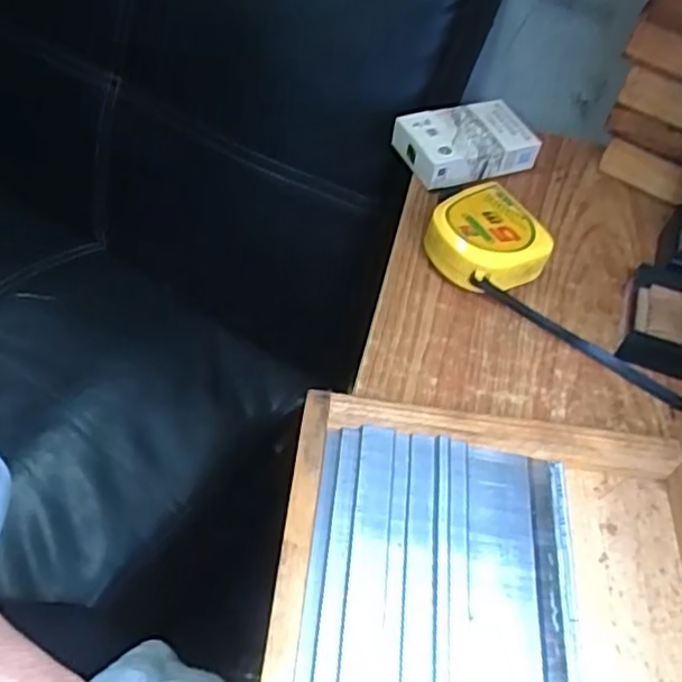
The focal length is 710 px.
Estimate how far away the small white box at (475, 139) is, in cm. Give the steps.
Opposite edges: (399, 156), (531, 130)
True size ≈ 9.4 cm
Apparent size = √((531 - 399)² + (156 - 130)²) = 135 px
Depth = focal length × true size / apparent size = 710 × 9.4 / 135 = 49.4 cm
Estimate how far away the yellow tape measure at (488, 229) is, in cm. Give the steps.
Opposite edges: (444, 200), (527, 283)
True size ≈ 7.2 cm
Apparent size = √((527 - 444)² + (283 - 200)²) = 117 px
Depth = focal length × true size / apparent size = 710 × 7.2 / 117 = 43.7 cm
